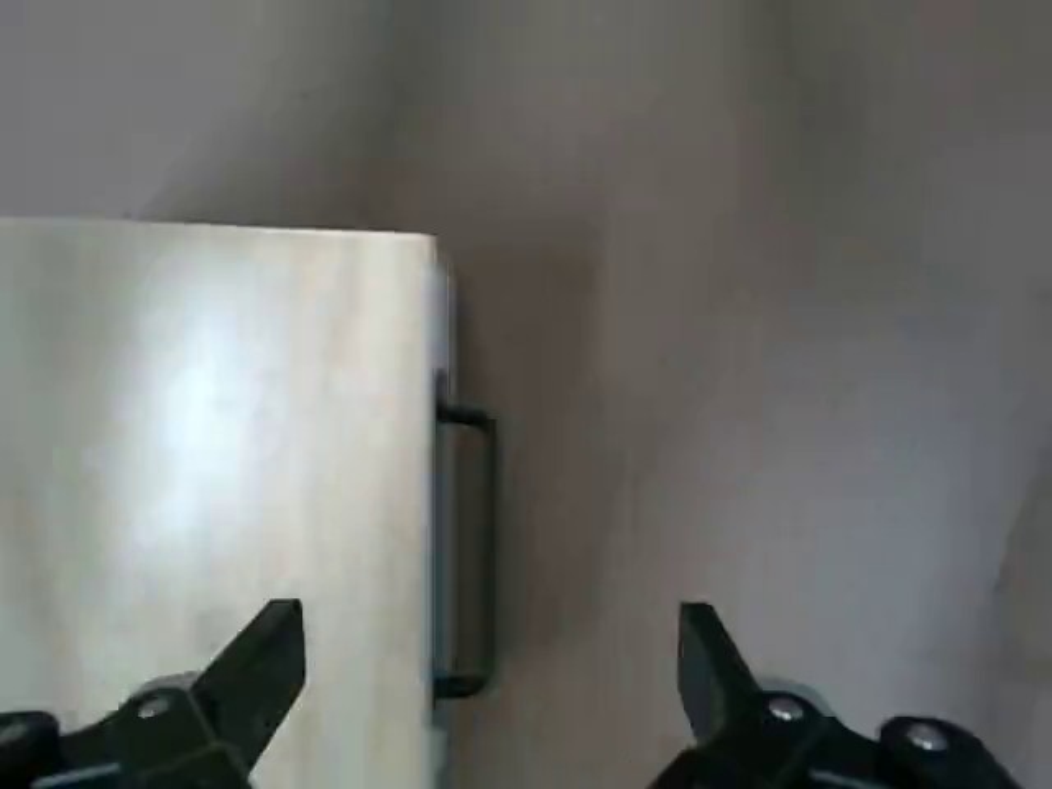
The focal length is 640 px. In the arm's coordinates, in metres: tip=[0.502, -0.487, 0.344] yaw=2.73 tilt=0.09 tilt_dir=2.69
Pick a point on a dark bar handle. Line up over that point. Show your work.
Dark bar handle: at (492, 551)
Spot straight below the gripper: (486, 412)
Offset right in the picture ≈ 0.002 m
Offset up in the picture ≈ -0.113 m
Picture right, in the arm's axes = (cos(yaw), sin(yaw)) = (cos(2.73), sin(2.73)) = (-0.916, 0.400)
Picture up, in the arm's axes = (-sin(yaw), cos(yaw)) = (-0.400, -0.916)
Move = offset right * picture right + offset up * picture up = 0.002 * (-0.916, 0.400) + (-0.113) * (-0.400, -0.916) = (0.043, 0.104) m
New position = tip + move = (0.502, -0.487) + (0.043, 0.104) = (0.545, -0.383) m
Length of the move = sqrt(0.043^2 + 0.104^2) = 0.113 m
Lined up before moving (within 0.02 m)? 0.113 >= 0.02, so no
